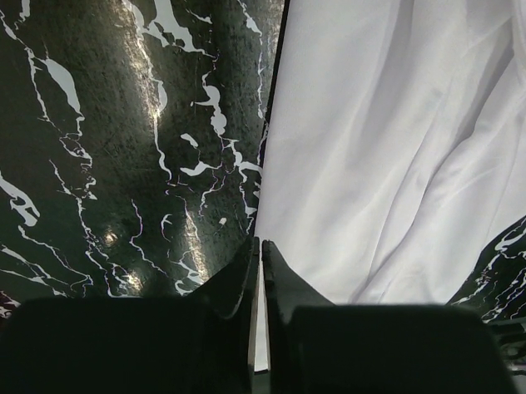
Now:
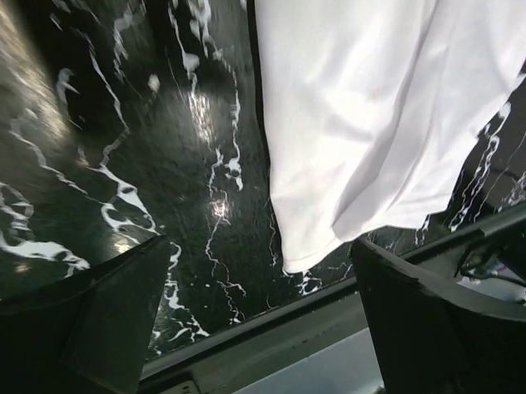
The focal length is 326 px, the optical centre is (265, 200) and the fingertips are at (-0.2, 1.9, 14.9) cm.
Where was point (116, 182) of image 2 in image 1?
[188, 270]
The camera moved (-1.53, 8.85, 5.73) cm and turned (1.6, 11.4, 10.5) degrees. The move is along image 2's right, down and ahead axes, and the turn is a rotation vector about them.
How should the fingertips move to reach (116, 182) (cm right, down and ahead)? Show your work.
Same point in image 1: (188, 270)
Lens distortion: small
Corrected for the turn = (188, 270) rotated by (-1.6, -11.4, -10.5) degrees = (131, 305)
Disparity in y = 305 - 182 = 123 px
Pixels from centre = 305 - 200 = 105 px
Depth = (focal length · move down - pixels from centre · move ahead) / disparity = (326 · 8.85 - 105 · 5.73) / 123 = (2885.1 - 601.65) / 123 = 2283.45 / 123 = 18.6 cm
Right of the camera = (x - centre x) · depth / focal length = (116 - 265) · 18.6 / 326 = -8.5 cm
Down from the camera = (y - centre y) · depth / focal length = (182 - 200) · 18.6 / 326 = -1.0 cm
Offset = (right, down, depth) - fingertips = (-8.5, -1.0, 18.6) - (-0.2, 1.9, 14.9) = (-8.3, -2.9, 3.7) cm
Would the fingertips close on that exact spot? no
